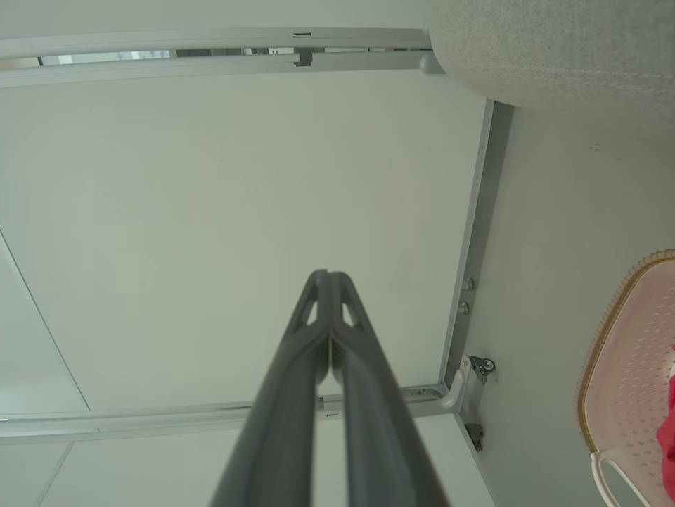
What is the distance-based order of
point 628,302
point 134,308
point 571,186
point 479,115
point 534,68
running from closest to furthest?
point 534,68 < point 628,302 < point 571,186 < point 479,115 < point 134,308

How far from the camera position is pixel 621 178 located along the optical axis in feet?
1.809

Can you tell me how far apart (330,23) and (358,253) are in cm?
52.1

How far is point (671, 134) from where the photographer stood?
0.669 feet

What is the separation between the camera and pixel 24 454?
89.2 cm

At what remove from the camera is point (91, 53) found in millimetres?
647

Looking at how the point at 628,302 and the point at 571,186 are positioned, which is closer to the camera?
the point at 628,302

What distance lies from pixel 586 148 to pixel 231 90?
68.2cm

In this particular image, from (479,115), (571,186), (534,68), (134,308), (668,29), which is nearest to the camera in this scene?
(668,29)

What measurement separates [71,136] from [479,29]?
81.4cm

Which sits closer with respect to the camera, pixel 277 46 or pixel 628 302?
pixel 628 302

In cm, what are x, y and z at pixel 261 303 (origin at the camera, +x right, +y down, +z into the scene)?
(-21.1, 14.1, 94.8)

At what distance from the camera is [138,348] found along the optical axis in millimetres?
967

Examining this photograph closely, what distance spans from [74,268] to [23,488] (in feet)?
1.957

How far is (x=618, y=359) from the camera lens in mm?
435

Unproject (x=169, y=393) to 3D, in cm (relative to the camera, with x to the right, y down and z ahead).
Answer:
(-53.4, 44.6, 105.5)

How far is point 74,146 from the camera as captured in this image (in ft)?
2.341

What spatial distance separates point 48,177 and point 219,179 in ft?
1.278

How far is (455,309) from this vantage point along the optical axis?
1034mm

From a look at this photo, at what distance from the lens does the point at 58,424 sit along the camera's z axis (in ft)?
3.250

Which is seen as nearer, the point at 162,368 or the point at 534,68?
the point at 534,68

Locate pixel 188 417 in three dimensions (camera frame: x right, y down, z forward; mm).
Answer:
(-457, 506, 1026)

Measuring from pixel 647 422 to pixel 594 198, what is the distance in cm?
35.2
